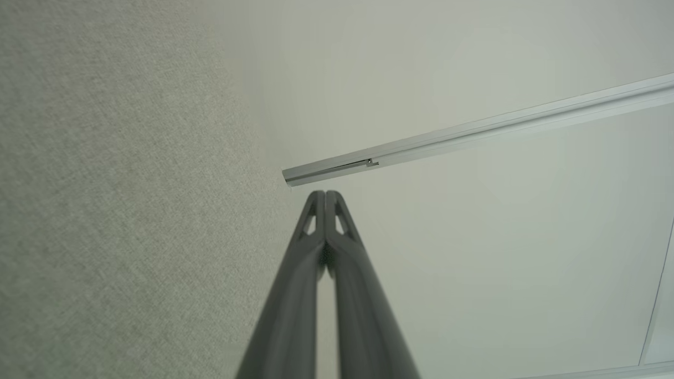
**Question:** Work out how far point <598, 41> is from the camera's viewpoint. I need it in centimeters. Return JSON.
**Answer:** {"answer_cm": 54}

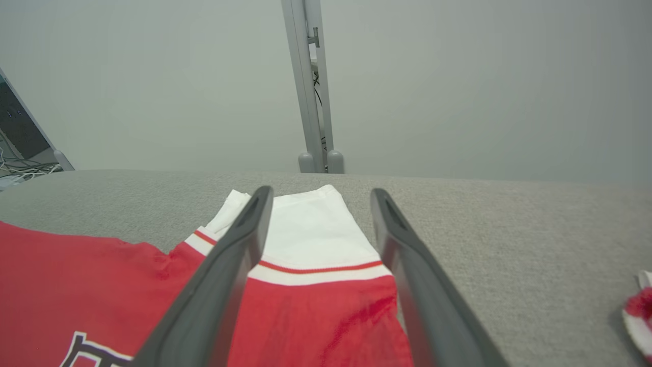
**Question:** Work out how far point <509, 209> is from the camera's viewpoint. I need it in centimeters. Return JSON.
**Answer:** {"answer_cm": 22}

